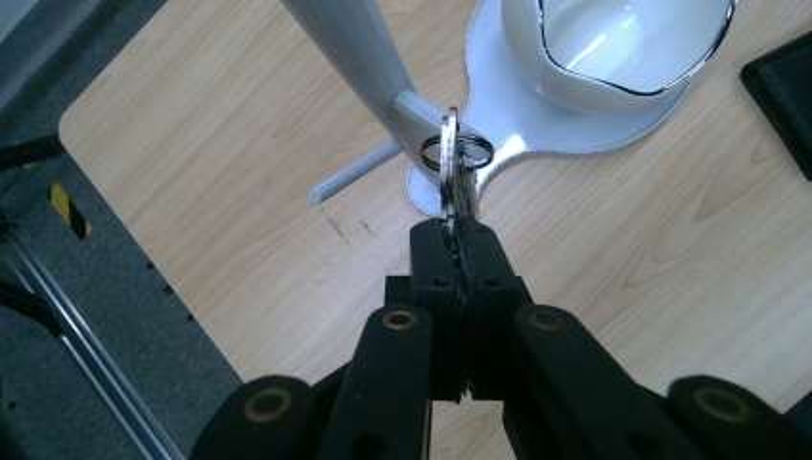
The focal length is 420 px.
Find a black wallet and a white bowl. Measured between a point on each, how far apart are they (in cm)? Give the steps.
Black wallet: pixel (776, 77), depth: about 28.4 cm
White bowl: pixel (608, 52), depth: about 30.7 cm
Gap in the image plane: about 10.8 cm
Depth gap = 30.7 - 28.4 = 2.3 cm
Distance = sqrt(gap in the image plane^2 + depth gap^2) = sqrt(10.8^2 + 2.3^2) = 11.0 cm
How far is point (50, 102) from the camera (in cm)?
115.2
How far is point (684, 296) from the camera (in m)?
0.296
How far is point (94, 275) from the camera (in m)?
1.108
